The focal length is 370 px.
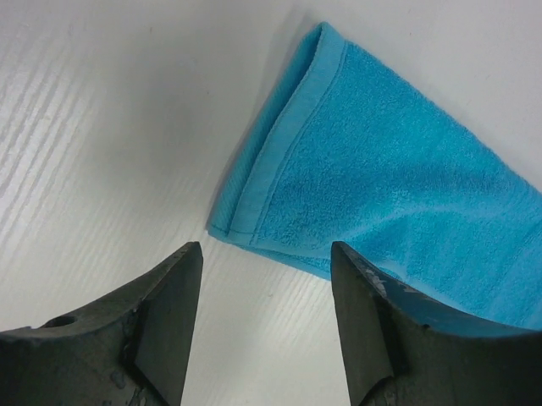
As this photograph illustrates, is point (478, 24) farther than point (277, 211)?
Yes

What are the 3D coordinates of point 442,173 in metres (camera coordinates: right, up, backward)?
(0.114, 0.019, -0.242)

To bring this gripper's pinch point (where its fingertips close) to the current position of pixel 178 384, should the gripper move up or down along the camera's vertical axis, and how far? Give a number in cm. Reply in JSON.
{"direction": "down", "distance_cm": 3.5}

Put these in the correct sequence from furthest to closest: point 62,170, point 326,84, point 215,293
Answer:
point 215,293 → point 326,84 → point 62,170

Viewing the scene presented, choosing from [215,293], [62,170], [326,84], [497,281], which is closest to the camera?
[62,170]

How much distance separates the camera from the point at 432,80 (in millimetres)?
230

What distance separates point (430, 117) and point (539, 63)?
0.12 meters

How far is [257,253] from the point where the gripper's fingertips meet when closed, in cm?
6.2

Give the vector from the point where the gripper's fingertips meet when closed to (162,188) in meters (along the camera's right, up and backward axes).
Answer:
(-0.052, 0.026, -0.033)

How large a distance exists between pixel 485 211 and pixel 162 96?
0.24 meters

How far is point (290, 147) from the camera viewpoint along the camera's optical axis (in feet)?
0.64

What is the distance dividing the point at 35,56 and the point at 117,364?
0.14 metres

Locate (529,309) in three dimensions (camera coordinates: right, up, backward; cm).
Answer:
(23.3, -9.6, -32.7)

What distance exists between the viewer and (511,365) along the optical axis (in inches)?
1.69

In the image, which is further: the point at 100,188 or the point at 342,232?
the point at 342,232

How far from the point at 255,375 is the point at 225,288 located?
7.1 cm

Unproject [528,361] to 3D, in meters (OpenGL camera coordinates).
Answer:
(0.029, -0.018, -0.040)

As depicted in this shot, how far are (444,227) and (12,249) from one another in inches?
10.09

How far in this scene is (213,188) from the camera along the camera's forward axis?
193mm

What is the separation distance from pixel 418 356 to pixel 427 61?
211mm

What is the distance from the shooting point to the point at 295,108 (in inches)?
7.40

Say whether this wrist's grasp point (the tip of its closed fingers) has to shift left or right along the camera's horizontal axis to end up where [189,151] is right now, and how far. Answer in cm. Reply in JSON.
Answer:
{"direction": "left", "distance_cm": 3.8}

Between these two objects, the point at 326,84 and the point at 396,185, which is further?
the point at 396,185

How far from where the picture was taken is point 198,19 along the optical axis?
0.17 meters

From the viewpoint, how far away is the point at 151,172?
17.8cm

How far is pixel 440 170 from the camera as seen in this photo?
241mm

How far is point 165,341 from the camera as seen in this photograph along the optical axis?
9.5cm
